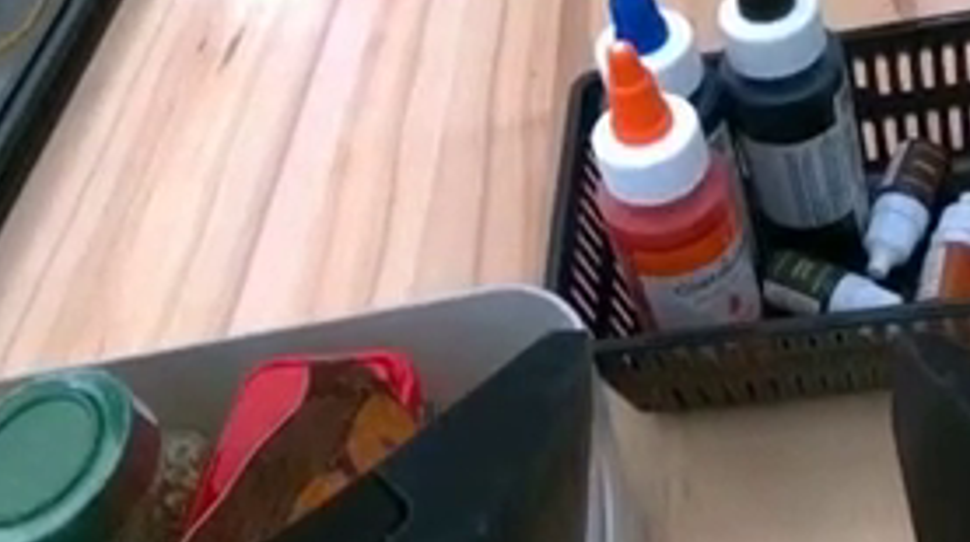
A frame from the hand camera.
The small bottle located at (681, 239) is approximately 3 centimetres in width.
